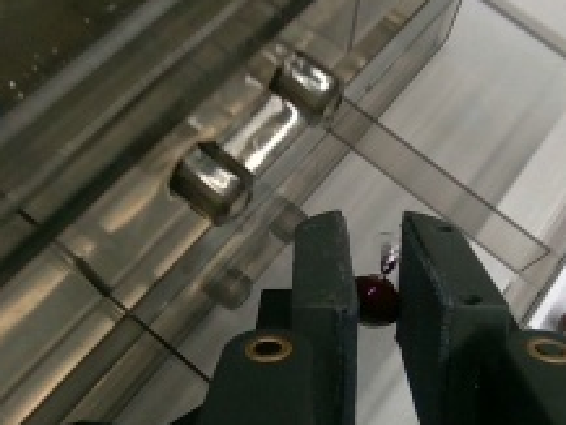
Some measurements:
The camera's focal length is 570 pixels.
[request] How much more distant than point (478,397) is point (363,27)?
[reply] Depth difference is 52mm.
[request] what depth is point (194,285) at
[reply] Point (194,285) sits about 143mm away.
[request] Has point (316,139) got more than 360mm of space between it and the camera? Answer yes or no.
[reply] No
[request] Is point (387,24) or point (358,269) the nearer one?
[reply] That would be point (387,24).
